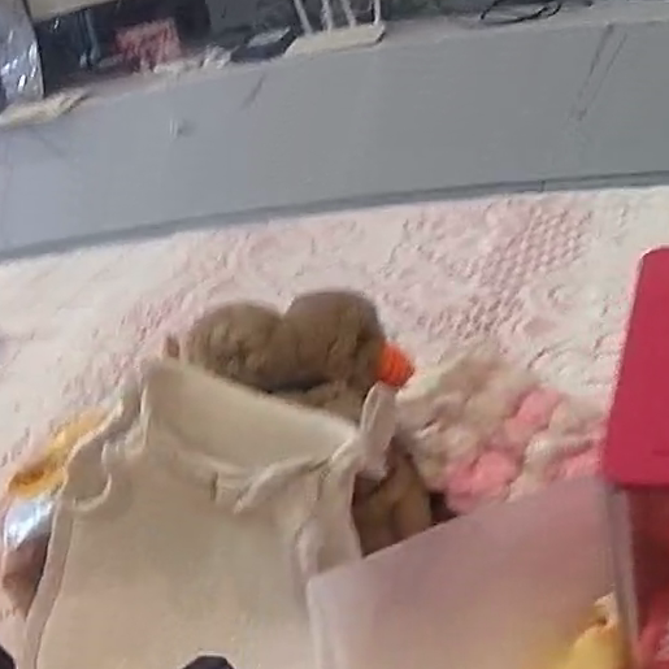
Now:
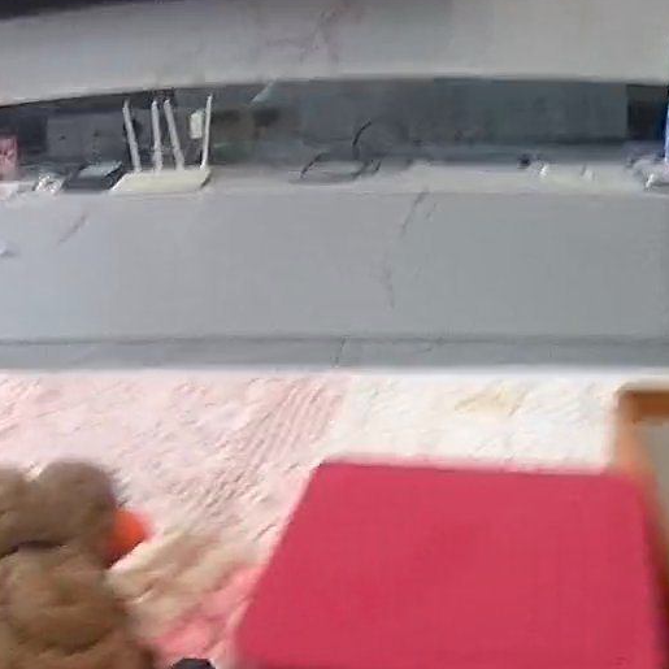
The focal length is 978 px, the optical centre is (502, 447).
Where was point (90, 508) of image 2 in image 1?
[352, 340]
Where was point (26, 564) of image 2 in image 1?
[284, 408]
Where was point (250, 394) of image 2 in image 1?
[489, 220]
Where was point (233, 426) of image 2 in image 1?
[478, 253]
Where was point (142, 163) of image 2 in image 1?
[312, 25]
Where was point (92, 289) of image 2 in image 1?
[275, 156]
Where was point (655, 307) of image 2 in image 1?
out of view
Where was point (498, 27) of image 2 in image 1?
out of view
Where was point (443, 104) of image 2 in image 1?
out of view
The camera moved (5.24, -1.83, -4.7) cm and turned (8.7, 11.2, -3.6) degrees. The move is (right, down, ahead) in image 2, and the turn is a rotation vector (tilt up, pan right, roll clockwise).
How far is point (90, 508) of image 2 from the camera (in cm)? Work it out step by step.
Match in image 1: (352, 340)
Lens distortion: too large to triangulate
Depth by eye ≈ 40.1 cm
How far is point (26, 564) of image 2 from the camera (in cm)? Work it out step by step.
Match in image 1: (284, 408)
Lens distortion: too large to triangulate
Depth by eye ≈ 36.6 cm
